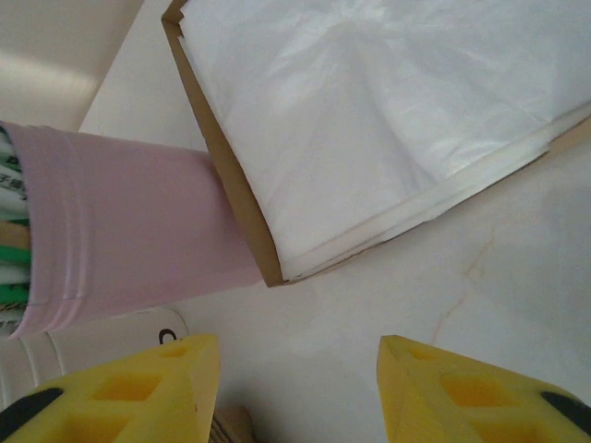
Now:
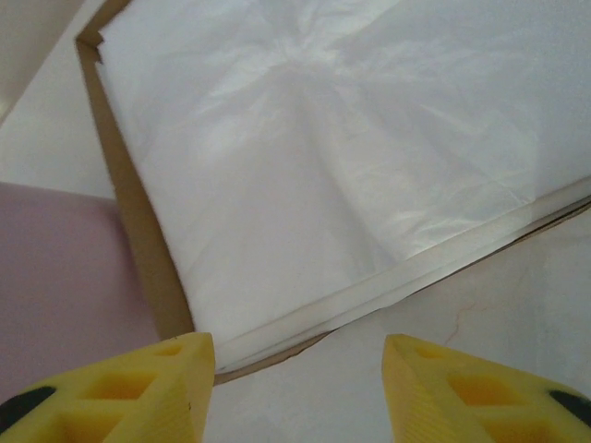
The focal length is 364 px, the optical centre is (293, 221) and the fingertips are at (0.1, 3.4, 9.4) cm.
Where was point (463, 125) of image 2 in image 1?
[491, 63]
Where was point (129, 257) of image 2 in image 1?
[223, 192]
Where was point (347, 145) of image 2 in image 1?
[395, 88]
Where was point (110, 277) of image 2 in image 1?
[210, 209]
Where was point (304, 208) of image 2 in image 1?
[360, 144]
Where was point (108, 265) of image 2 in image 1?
[207, 200]
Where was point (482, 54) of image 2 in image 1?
[508, 1]
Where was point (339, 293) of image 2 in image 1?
[391, 210]
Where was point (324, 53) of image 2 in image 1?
[374, 11]
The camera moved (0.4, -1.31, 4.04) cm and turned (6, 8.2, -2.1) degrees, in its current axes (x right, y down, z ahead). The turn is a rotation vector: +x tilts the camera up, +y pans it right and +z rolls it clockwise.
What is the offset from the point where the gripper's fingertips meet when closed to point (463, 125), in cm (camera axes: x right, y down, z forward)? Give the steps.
Match in image 1: (491, 63)
Lens distortion: small
Without the rotation = (491, 63) rotated by (-6, -8.2, 2.1) degrees = (427, 120)
Disparity in x = 427 - 463 = -36 px
Pixels from centre = 427 - 293 = 134 px
Depth = (focal length × move right - pixels from centre × move ahead) / disparity = (364 × 0.4 - 134 × 4.04) / (-36) = (145.6 - 541.36) / (-36) = -395.76 / (-36) = 11.0 cm
Right of the camera = (x - centre x) × depth / focal length = (463 - 293) × 11.0 / 364 = 5.1 cm
Down from the camera = (y - centre y) × depth / focal length = (125 - 221) × 11.0 / 364 = -2.9 cm
Offset = (right, down, depth) - fingertips = (5.1, -2.9, 11.0) - (0.1, 3.4, 9.4) = (5.0, -6.3, 1.6) cm
Is that point where the fingertips would close? no
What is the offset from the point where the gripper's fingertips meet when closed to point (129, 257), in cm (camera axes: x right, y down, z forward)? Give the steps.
Match in image 1: (223, 192)
Lens distortion: small
Without the rotation = (223, 192) rotated by (-6, -8.2, 2.1) degrees = (168, 226)
Disparity in x = 168 - 129 = 39 px
Pixels from centre = 168 - 293 = -125 px
Depth = (focal length × move right - pixels from centre × move ahead) / disparity = (364 × 0.4 - (-125) × 4.04) / 39 = (145.6 - (-505)) / 39 = 650.6 / 39 = 16.7 cm
Right of the camera = (x - centre x) × depth / focal length = (129 - 293) × 16.7 / 364 = -7.5 cm
Down from the camera = (y - centre y) × depth / focal length = (257 - 221) × 16.7 / 364 = 1.7 cm
Offset = (right, down, depth) - fingertips = (-7.5, 1.7, 16.7) - (0.1, 3.4, 9.4) = (-7.6, -1.7, 7.3) cm
Is that point where the fingertips would close? no
